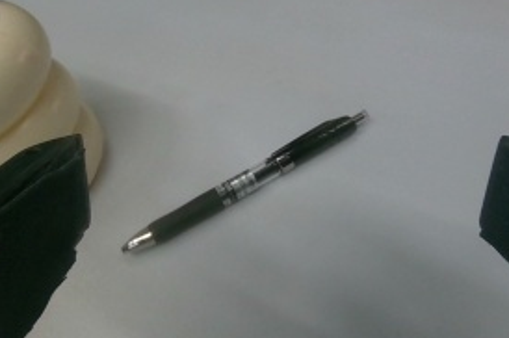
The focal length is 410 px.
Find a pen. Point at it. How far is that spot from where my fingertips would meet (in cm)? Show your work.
Where the fingertips would meet: pixel (274, 151), depth ≈ 11.2 cm
Pen: pixel (335, 130), depth ≈ 22.4 cm
Forward = object depth − fingertip depth = 22.4 − 11.2 = 11.2 cm
Right of the fingertips ≈ 4.2 cm
Down from the fingertips ≈ -0.5 cm
Total distance = √(forward² + right² + down²) = √(11.2² + 4.2² + (-0.5)²) = 12.0 cm
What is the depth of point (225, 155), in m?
0.236
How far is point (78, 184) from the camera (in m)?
0.074
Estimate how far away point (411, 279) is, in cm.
17.3
